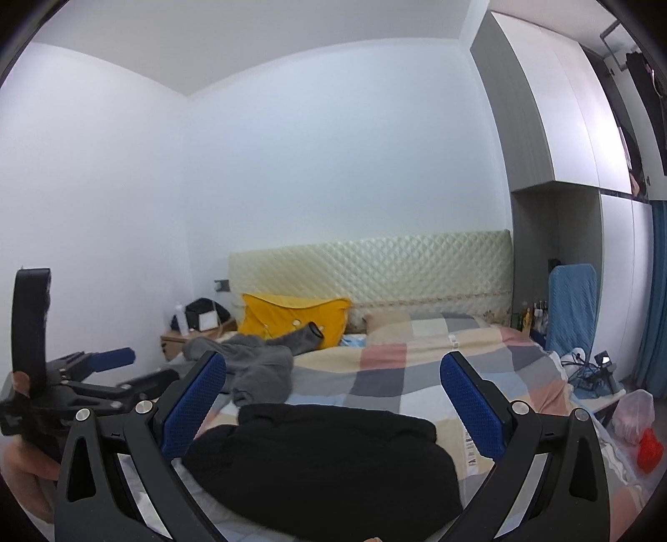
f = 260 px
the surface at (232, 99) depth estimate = 1.49 metres.
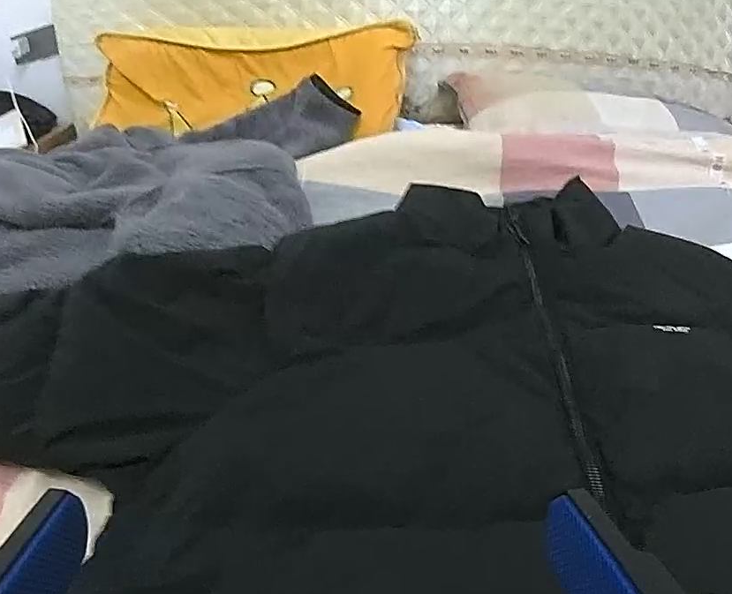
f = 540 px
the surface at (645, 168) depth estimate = 0.72 metres.
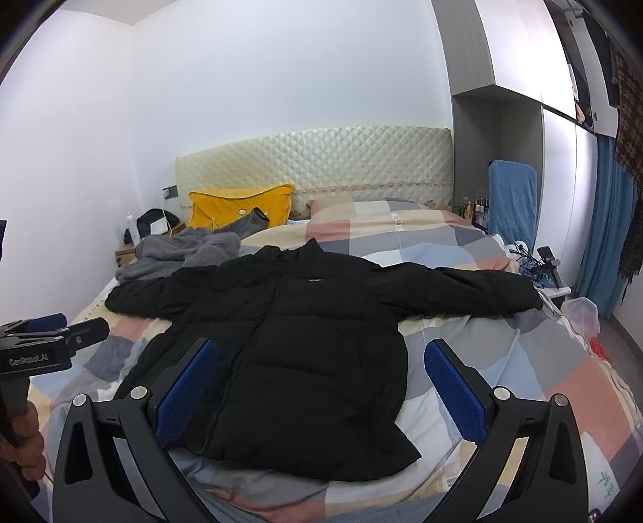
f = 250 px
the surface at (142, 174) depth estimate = 1.44 metres.
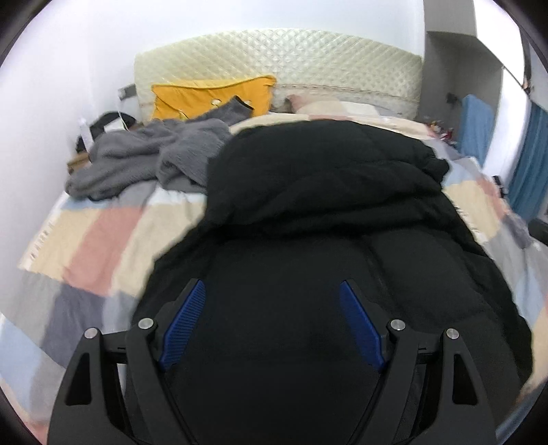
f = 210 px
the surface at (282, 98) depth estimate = 0.98 metres.
